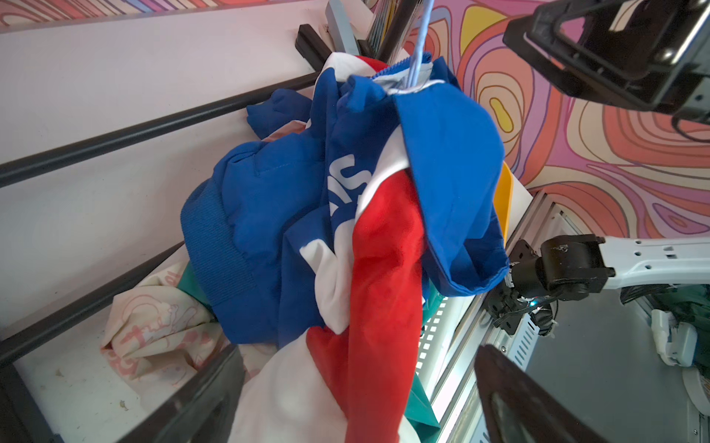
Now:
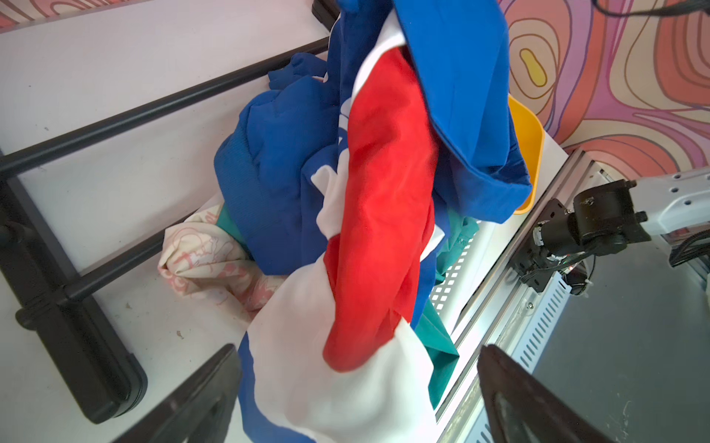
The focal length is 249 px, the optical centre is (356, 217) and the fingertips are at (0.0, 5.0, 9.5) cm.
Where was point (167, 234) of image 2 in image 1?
[116, 303]
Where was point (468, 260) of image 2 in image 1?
[447, 313]
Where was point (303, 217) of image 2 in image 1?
[283, 287]
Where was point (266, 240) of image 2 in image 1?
[237, 306]
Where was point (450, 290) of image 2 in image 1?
[429, 346]
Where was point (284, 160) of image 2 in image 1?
[265, 223]
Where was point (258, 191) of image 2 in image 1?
[231, 254]
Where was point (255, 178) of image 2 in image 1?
[228, 239]
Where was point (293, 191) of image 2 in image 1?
[272, 255]
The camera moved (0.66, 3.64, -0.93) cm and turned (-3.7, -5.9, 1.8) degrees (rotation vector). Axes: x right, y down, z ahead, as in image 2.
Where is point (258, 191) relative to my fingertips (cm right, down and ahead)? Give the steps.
In image 1: (231, 254)
Lens distortion: small, but non-square pixels can throw off triangulation
Estimated depth ≈ 21.1 cm
Right of the camera = (x − centre x) × depth / focal length = (258 − 356) × 21.1 / 249 = -8.3 cm
Down from the camera = (y − centre y) × depth / focal length = (191 − 217) × 21.1 / 249 = -2.2 cm
From the fingertips = (right, down, depth) − fingertips = (-8.3, -2.2, 21.1) − (0.0, 5.0, 9.5) = (-8.3, -7.2, 11.6) cm
If I closed now, would that point be between the fingertips? no
